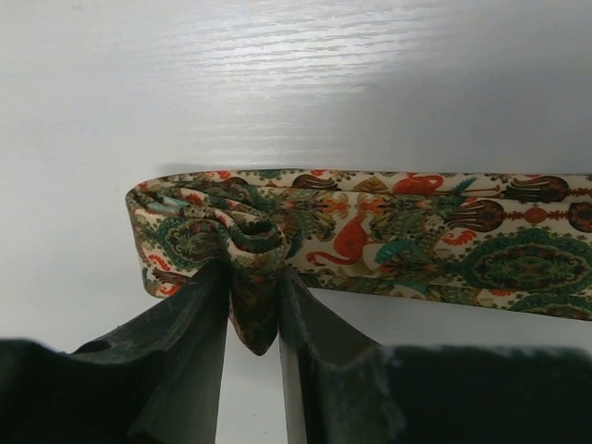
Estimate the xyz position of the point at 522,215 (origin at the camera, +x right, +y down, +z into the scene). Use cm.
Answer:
(7.4, -0.2, 13.8)

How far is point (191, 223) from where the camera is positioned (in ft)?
0.438

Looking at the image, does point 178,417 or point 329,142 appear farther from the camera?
point 329,142

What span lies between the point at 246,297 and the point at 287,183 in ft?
0.158

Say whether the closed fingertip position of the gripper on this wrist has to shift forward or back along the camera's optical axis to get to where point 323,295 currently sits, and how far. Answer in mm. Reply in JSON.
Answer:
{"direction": "forward", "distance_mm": 22}

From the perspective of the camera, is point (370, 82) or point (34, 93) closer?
point (370, 82)

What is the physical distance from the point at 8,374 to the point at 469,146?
0.146 metres

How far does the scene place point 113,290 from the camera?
0.193 m

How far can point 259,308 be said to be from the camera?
0.132 meters

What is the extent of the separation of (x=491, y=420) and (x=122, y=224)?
0.584 feet

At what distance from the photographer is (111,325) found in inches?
7.85

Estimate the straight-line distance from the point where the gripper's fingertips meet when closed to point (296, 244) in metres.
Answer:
0.020

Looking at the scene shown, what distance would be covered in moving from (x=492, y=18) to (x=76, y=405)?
0.151 m

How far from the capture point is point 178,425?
7.5 centimetres

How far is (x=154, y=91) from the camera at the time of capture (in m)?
0.159

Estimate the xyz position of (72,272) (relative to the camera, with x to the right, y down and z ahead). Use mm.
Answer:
(-114, 26, 194)

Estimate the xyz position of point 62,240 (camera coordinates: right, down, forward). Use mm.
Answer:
(-116, 9, 190)

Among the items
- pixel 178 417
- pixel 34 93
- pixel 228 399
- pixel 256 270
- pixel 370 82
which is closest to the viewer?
pixel 178 417

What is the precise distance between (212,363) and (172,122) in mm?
98

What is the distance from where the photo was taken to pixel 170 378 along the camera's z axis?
0.069 meters

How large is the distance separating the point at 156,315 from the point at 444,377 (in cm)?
7.4

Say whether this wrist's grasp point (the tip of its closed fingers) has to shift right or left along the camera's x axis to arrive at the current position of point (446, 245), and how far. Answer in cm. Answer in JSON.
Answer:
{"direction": "right", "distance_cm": 7.0}

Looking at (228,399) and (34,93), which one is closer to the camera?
(34,93)

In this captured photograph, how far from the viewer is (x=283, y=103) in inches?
5.97

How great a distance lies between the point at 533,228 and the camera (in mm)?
139

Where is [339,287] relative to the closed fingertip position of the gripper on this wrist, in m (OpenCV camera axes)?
(0.034, 0.008, 0.014)

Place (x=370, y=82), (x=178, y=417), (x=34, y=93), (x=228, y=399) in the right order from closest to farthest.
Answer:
(x=178, y=417) → (x=370, y=82) → (x=34, y=93) → (x=228, y=399)
